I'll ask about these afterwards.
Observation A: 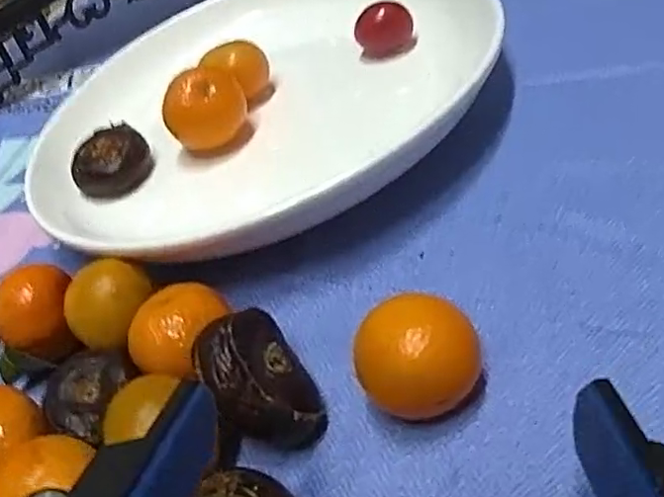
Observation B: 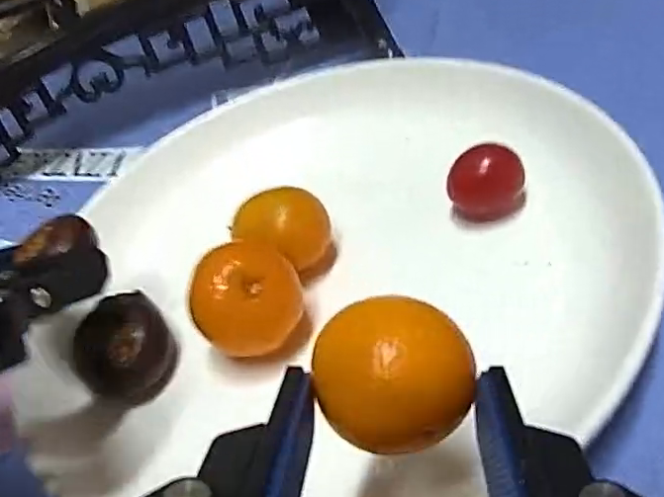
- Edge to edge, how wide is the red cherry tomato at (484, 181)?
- Around 0.031 m across.
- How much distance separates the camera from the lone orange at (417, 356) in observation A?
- 0.156 m from the camera.
